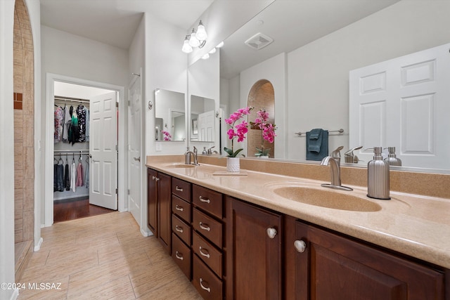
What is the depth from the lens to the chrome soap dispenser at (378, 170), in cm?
80.3
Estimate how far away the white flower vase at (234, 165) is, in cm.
161.5
